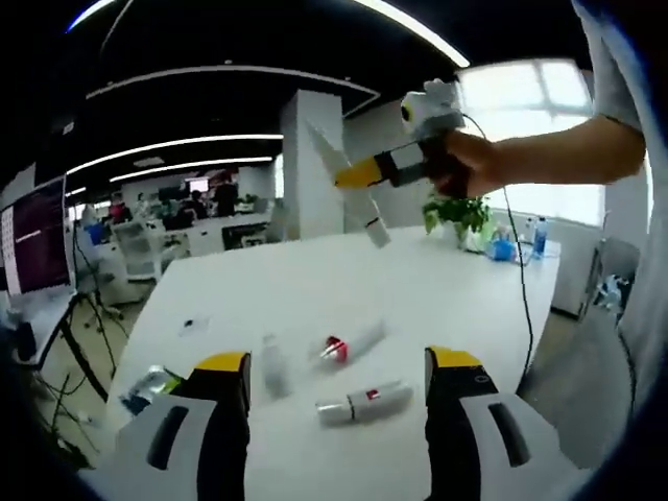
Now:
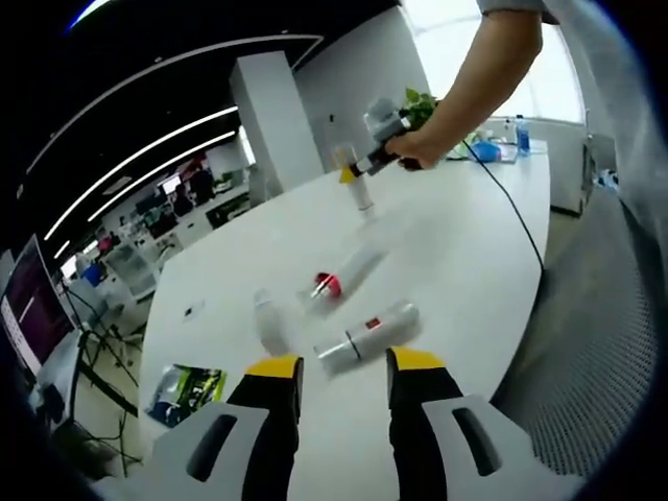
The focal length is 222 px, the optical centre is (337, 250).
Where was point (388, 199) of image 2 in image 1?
[404, 279]
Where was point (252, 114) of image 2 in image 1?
[294, 148]
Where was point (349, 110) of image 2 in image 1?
hidden
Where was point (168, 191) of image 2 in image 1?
[193, 190]
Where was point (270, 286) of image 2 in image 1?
[278, 331]
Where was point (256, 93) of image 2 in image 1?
[304, 129]
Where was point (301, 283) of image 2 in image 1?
[311, 340]
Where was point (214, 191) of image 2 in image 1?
[235, 209]
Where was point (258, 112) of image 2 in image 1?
[300, 148]
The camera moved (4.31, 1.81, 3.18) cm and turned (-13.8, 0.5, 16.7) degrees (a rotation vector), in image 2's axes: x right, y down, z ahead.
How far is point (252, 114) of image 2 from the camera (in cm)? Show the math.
Match in image 1: (294, 148)
Lens distortion: too large to triangulate
Depth ≈ 240.7 cm
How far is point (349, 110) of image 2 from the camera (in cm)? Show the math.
Match in image 1: hidden, so can't triangulate
Depth ≈ 289.0 cm
